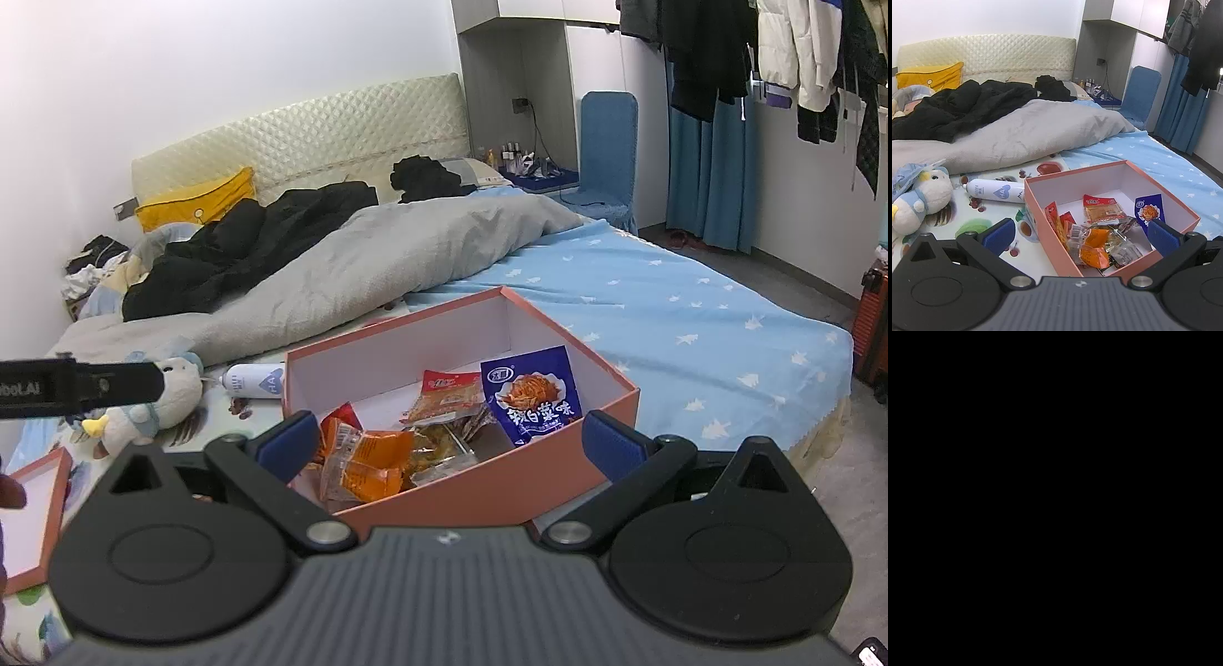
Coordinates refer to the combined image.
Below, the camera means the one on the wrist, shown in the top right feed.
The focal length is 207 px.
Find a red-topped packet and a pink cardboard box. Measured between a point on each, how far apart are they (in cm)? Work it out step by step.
Red-topped packet: at (1102, 206), depth: about 58.3 cm
Pink cardboard box: at (1174, 200), depth: about 50.5 cm
Offset in the image plane: about 18.9 cm
Depth offset = 58.3 - 50.5 = 7.8 cm
Distance = sqrt(offset in the image plane^2 + depth offset^2) = sqrt(18.9^2 + 7.8^2) = 20.4 cm
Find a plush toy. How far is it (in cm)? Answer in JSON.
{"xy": [923, 200], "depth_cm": 40.4}
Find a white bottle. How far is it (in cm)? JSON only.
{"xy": [994, 191], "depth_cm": 53.4}
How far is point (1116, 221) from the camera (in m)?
0.486
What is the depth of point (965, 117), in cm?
72.9
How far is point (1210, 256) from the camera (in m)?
0.079
